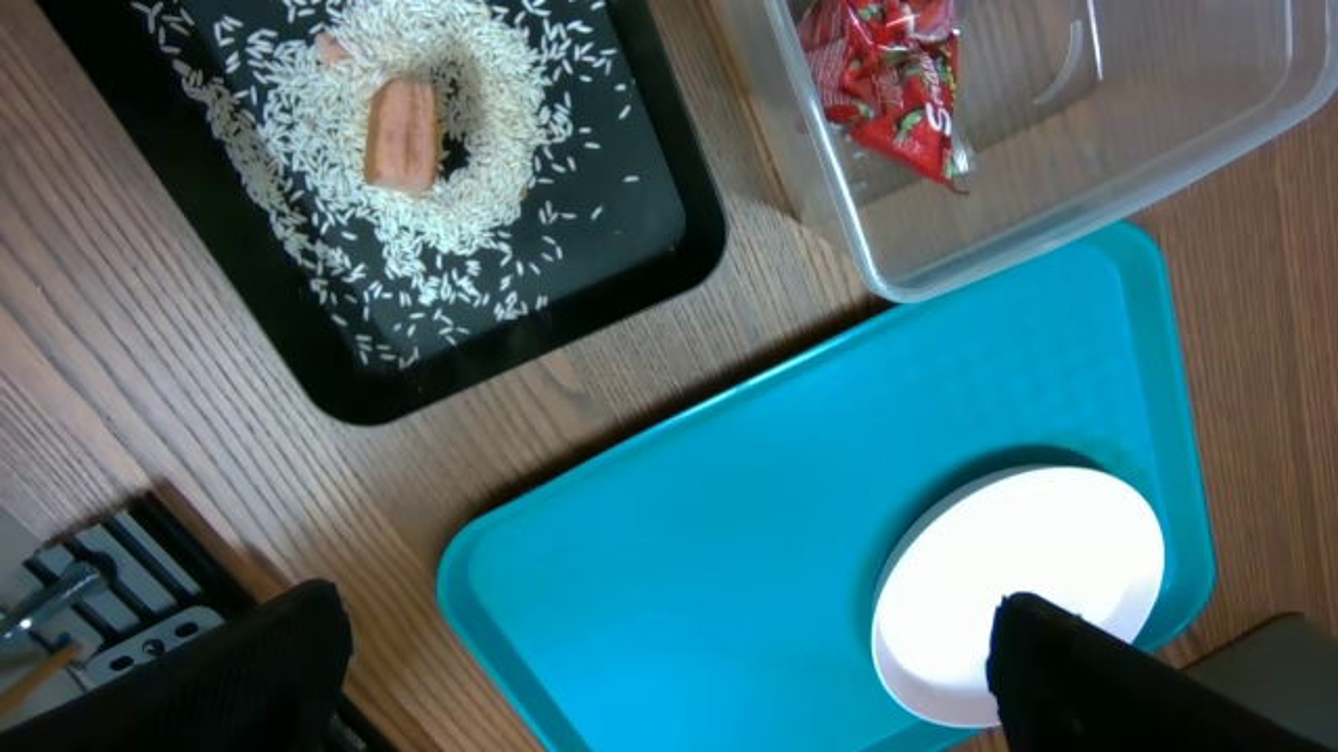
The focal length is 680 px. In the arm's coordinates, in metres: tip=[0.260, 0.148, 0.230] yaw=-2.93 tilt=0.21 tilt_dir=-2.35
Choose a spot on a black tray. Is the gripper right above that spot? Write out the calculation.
Black tray: pixel (611, 280)
Going straight down, the gripper lands at: (583, 282)
Offset right in the image ≈ 0.012 m
Offset up in the image ≈ 0.000 m
Image right, in the arm's axes = (cos(yaw), sin(yaw)) = (cos(-2.93), sin(-2.93)) = (-0.978, -0.210)
Image up, in the arm's axes = (-sin(yaw), cos(yaw)) = (0.210, -0.978)
Move = offset right * image right + offset up * image up = 0.012 * (-0.978, -0.210) + 0.000 * (0.210, -0.978) = (-0.012, -0.003) m
Goal = tip + move = (0.260, 0.148) + (-0.012, -0.003) = (0.248, 0.145) m
Distance to move = sqrt((-0.012)^2 + (-0.003)^2) = 0.012 m
Lined up (within 0.02 m)? 0.012 < 0.02, so yes
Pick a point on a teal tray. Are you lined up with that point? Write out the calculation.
Teal tray: pixel (657, 592)
Going straight down, the gripper lands at: (583, 282)
Offset right in the image ≈ 0.035 m
Offset up in the image ≈ -0.177 m
Image right, in the arm's axes = (cos(yaw), sin(yaw)) = (cos(-2.93), sin(-2.93)) = (-0.978, -0.210)
Image up, in the arm's axes = (-sin(yaw), cos(yaw)) = (0.210, -0.978)
Move = offset right * image right + offset up * image up = 0.035 * (-0.978, -0.210) + (-0.177) * (0.210, -0.978) = (-0.071, 0.166) m
Goal = tip + move = (0.260, 0.148) + (-0.071, 0.166) = (0.189, 0.314) m
Distance to move = sqrt((-0.071)^2 + 0.166^2) = 0.181 m
Lined up (within 0.02 m)? 0.181 >= 0.02, so no
